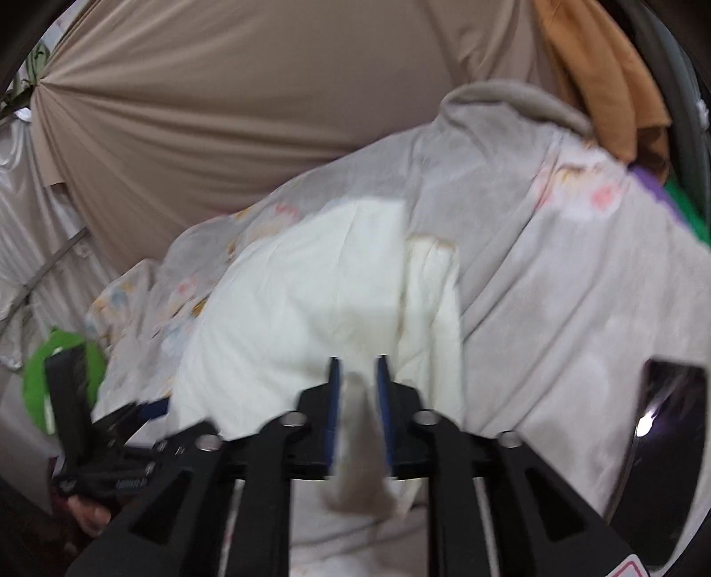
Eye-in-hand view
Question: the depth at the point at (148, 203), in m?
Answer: The point at (148, 203) is at a depth of 0.712 m.

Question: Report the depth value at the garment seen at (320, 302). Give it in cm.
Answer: The garment seen at (320, 302) lies at roughly 16.9 cm from the camera.

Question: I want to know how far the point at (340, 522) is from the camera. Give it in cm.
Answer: Looking through the camera, the point at (340, 522) is about 15.1 cm away.

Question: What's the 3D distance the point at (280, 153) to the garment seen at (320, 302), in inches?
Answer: Between the point at (280, 153) and the garment seen at (320, 302), the distance is 25.8 in.

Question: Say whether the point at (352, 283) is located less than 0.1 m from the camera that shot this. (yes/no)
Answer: no

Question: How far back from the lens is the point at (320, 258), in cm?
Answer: Relative to the camera, the point at (320, 258) sits at a depth of 19.2 cm.

